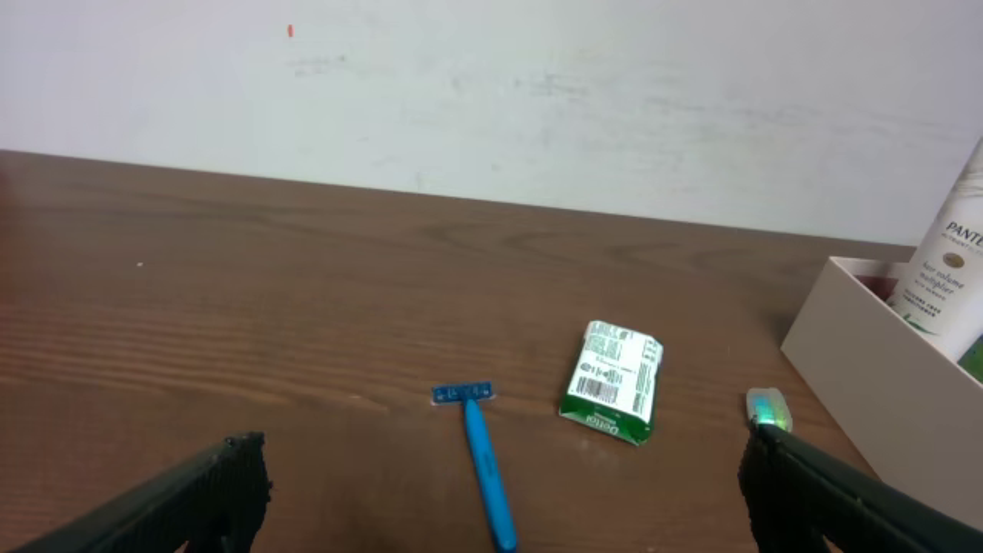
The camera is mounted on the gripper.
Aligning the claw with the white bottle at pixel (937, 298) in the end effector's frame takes 272 mm right and 73 mm down.
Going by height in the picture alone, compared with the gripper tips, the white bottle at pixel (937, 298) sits higher.
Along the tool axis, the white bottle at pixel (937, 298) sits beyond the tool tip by 198 mm.
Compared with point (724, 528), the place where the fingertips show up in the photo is higher.
